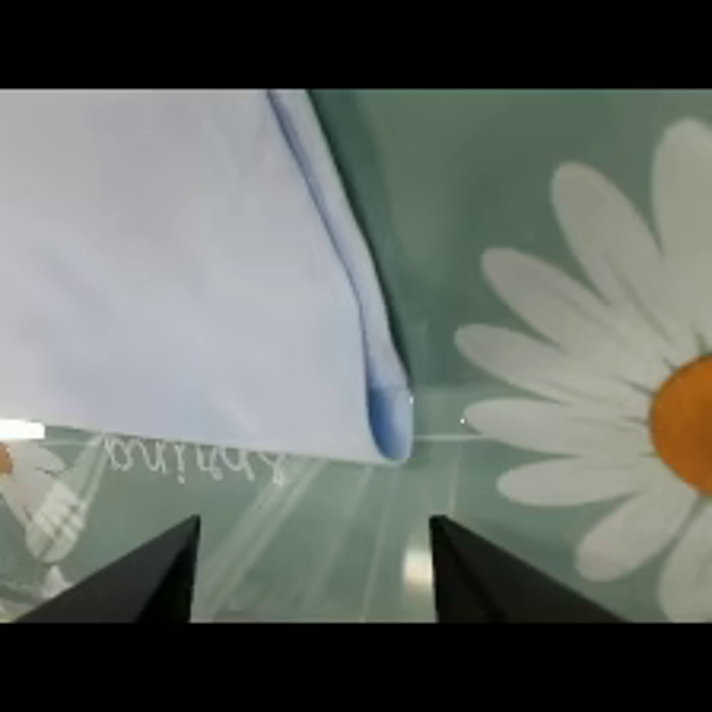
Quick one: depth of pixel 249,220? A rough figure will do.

Estimated at 17 centimetres.

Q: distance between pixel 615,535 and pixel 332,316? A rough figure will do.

8 centimetres or so.

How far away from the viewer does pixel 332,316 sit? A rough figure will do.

Approximately 18 centimetres.

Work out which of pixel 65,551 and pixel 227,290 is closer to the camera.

Pixel 227,290.

